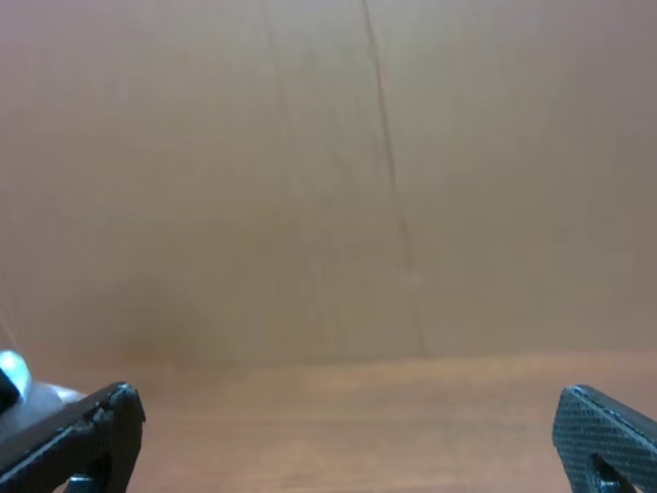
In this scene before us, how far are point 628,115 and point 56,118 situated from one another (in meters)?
0.820

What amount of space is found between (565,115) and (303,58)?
337 mm

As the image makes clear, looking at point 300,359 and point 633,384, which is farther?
point 300,359

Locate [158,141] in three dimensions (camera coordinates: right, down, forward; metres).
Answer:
(-0.258, -0.159, 0.685)

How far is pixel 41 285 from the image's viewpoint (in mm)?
845

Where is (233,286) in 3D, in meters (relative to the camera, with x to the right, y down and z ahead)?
(-0.151, 0.064, 0.716)

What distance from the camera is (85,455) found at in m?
0.078

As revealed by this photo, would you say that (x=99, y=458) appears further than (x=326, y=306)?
No

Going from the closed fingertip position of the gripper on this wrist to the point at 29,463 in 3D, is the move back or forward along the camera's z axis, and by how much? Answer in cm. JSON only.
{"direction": "back", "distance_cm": 3.0}

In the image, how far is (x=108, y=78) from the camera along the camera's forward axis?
680 millimetres

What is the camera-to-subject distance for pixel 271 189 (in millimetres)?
650

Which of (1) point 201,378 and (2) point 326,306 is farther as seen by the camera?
(1) point 201,378

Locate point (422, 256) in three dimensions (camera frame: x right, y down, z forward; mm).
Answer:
(130, 14, 610)

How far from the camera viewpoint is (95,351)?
0.852m

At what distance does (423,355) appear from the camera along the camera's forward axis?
2.130 feet

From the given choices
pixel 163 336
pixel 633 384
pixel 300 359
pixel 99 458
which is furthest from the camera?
pixel 163 336

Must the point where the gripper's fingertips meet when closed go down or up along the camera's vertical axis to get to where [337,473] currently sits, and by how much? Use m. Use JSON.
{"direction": "down", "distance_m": 0.194}

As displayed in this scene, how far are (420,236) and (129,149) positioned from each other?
1.539 ft

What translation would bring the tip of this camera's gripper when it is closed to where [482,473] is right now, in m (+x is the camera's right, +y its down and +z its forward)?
(0.139, 0.176, 0.310)

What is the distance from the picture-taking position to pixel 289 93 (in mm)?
604

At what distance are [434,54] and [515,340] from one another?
392mm

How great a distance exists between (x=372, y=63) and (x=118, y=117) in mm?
404

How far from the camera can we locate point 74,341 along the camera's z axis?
2.827 ft

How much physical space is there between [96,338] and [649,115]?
93.0 cm

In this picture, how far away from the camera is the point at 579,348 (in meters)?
0.575

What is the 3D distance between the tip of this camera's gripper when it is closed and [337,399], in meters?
0.519

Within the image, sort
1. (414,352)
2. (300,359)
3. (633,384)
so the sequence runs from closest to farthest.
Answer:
(633,384) → (414,352) → (300,359)
